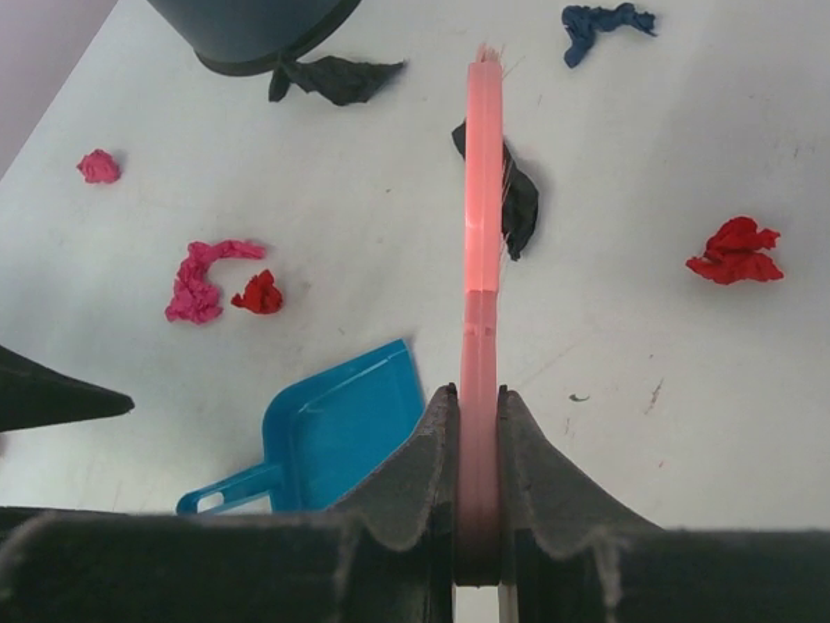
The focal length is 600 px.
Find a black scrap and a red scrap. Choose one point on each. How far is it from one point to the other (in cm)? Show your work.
Black scrap: at (348, 81), depth ≈ 52.5 cm
Red scrap: at (733, 262), depth ≈ 35.6 cm
Gap in the image plane ≈ 32.2 cm
Depth gap = 52.5 - 35.6 = 16.9 cm
Distance = sqrt(gap in the image plane^2 + depth gap^2) = sqrt(32.2^2 + 16.9^2) = 36.4 cm
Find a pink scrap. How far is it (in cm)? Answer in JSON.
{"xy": [192, 308], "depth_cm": 50.0}
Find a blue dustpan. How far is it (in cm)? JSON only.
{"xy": [339, 419], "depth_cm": 42.4}
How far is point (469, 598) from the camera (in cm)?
35.2
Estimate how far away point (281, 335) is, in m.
0.469
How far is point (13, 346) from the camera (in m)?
0.581
